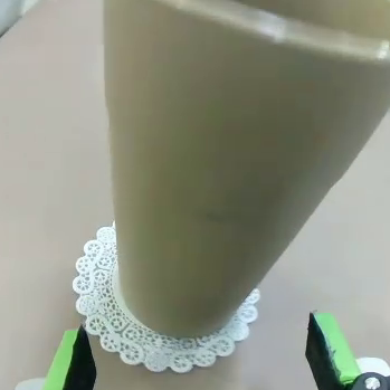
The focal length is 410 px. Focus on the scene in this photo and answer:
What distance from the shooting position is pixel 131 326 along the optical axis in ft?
0.633

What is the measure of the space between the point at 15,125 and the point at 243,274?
209mm

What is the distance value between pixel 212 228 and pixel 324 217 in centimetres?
17.0

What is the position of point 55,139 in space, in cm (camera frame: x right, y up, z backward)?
(-9.7, 3.8, -26.7)

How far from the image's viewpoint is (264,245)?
13.0 cm

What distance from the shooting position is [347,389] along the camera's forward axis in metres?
0.097

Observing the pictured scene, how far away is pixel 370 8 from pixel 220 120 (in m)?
0.075

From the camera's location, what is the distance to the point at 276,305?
8.47 inches

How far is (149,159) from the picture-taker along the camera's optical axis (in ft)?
0.343

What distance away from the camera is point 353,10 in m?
0.120

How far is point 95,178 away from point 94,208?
0.080 ft

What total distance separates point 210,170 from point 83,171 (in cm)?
17.4

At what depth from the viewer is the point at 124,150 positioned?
112 millimetres

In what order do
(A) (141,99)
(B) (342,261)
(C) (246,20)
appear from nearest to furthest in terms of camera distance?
1. (C) (246,20)
2. (A) (141,99)
3. (B) (342,261)

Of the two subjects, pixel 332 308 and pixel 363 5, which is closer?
pixel 363 5

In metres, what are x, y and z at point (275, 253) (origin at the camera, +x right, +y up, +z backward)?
(0.029, -0.021, -0.143)

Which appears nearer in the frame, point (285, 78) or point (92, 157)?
point (285, 78)

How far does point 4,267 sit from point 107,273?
0.057 metres

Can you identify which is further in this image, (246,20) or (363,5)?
(363,5)

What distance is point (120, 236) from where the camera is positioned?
157 mm

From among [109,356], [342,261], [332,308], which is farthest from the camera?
[342,261]

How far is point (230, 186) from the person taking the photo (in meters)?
0.101

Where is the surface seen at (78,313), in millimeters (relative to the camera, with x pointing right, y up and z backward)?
(-58, -59, -192)
